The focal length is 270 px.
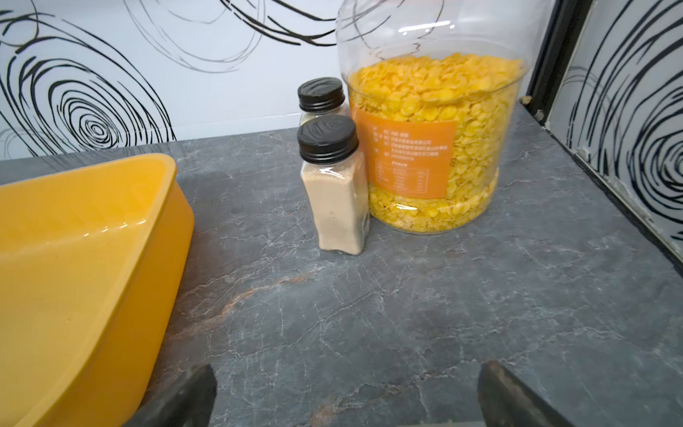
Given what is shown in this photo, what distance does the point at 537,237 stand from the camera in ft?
0.747

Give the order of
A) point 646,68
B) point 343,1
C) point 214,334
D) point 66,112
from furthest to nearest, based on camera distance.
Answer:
point 66,112 → point 343,1 → point 646,68 → point 214,334

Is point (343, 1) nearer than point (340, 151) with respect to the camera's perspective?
No

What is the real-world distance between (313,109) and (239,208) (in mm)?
144

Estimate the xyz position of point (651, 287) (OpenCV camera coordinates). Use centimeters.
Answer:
(21.9, 4.9, 18.5)

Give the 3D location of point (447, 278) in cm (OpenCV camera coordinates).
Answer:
(8.6, 4.9, 21.4)

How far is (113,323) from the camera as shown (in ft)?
0.501

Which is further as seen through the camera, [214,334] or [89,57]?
[89,57]

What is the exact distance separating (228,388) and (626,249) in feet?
1.033

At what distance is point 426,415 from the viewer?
15.5 centimetres

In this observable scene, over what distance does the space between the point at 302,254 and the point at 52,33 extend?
1.723 ft

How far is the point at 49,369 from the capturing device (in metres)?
0.206

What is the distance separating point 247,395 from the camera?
6.98 inches

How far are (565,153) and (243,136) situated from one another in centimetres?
43.6

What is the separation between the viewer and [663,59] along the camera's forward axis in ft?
0.830

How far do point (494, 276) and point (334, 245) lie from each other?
132 mm

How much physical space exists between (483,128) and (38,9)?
2.037 ft

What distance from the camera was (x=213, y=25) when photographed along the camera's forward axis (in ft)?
1.316

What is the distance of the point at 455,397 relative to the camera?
159 millimetres

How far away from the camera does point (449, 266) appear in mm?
221

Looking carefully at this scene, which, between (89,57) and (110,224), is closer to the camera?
(110,224)

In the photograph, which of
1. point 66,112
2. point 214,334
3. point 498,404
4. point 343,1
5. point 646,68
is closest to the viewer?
point 498,404

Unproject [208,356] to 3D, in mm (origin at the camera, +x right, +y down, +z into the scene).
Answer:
(-99, 99, 200)
